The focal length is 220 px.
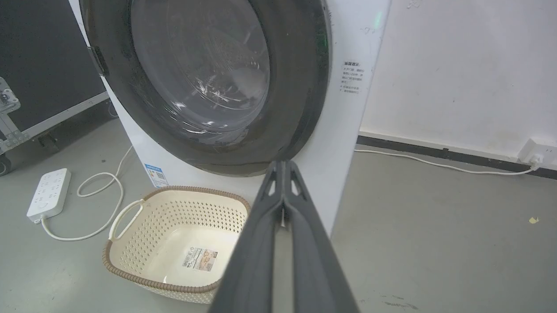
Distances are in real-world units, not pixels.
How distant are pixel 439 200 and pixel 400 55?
512 mm

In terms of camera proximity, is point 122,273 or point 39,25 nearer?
point 122,273

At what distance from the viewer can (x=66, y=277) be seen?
542mm

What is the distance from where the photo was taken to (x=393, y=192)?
0.76 m

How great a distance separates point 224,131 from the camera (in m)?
0.46

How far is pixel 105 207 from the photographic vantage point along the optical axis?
723 mm

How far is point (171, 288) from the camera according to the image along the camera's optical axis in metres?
0.39

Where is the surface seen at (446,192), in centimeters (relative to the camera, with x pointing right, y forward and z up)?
(59.0, 75.2, -12.7)

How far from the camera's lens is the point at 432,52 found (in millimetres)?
697

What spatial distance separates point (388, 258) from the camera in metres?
0.58

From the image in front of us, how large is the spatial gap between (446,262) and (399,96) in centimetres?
56.6

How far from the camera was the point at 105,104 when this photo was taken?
1.17 m

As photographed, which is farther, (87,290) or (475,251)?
(475,251)

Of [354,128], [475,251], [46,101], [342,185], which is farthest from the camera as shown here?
[46,101]

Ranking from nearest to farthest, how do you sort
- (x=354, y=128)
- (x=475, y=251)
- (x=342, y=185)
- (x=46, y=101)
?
1. (x=354, y=128)
2. (x=342, y=185)
3. (x=475, y=251)
4. (x=46, y=101)

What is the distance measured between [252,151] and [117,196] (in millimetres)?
644

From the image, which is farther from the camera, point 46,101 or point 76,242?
point 46,101

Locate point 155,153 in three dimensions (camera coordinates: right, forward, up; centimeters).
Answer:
(-35.7, 62.1, 1.0)

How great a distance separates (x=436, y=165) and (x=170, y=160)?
968 millimetres

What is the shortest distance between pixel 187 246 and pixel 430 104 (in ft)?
3.10

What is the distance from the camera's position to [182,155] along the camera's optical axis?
51.1 centimetres

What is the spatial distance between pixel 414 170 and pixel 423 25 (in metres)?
0.51

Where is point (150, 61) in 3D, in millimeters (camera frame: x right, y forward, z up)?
(-275, 457, 204)
